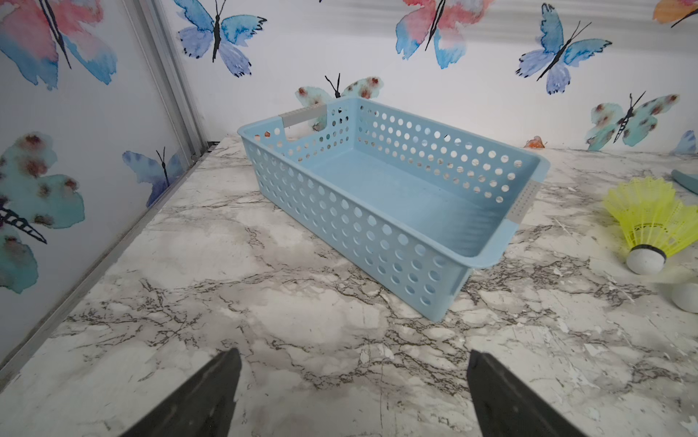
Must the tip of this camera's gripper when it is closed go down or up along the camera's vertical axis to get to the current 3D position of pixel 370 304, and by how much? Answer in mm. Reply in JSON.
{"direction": "down", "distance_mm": 20}

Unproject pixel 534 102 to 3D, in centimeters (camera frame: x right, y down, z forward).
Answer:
(33.1, -20.5, 44.4)

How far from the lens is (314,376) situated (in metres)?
0.178

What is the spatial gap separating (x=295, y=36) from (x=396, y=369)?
444 mm

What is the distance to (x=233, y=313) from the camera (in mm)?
209

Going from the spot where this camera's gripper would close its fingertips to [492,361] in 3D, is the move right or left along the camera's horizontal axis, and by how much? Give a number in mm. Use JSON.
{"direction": "right", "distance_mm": 48}

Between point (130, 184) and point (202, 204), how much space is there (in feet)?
0.430

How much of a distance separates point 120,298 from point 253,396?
15.3cm

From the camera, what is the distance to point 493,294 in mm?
235

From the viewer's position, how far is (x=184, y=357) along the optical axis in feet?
0.601

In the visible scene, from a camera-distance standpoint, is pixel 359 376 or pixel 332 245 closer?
pixel 359 376

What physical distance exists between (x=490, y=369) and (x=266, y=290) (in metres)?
0.194

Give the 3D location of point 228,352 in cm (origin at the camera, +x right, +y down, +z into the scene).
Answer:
(-4.5, 4.4, 8.9)

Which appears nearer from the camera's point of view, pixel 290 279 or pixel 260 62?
pixel 290 279

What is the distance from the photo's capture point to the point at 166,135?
41.0 centimetres

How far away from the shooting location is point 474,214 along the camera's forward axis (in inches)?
12.78

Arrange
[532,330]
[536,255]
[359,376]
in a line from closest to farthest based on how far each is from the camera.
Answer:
[359,376]
[532,330]
[536,255]

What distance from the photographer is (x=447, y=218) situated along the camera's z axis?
1.038 ft

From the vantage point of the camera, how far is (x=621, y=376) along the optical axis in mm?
185

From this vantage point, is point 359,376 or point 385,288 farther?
point 385,288

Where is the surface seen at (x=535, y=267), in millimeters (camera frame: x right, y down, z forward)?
(194, 44, 260)

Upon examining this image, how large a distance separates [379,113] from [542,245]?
0.893ft

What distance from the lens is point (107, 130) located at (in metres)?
0.311

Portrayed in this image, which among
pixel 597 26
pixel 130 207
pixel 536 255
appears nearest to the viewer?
pixel 536 255

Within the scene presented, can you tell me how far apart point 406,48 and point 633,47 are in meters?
0.368

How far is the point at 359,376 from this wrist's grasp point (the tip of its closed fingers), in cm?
10.1

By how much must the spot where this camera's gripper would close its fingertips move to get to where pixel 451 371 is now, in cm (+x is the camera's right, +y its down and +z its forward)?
(7.5, 5.5, 9.0)
